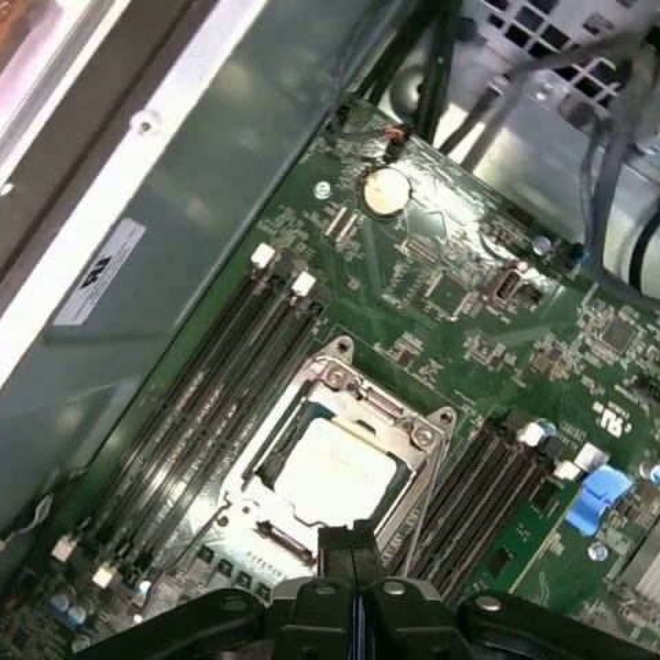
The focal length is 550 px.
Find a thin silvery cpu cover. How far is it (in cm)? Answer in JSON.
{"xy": [363, 391], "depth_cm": 23.6}
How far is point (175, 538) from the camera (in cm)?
24.0
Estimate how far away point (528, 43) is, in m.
0.24
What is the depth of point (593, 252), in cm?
21.5
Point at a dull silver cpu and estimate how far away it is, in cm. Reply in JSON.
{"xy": [338, 468], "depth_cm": 23.3}
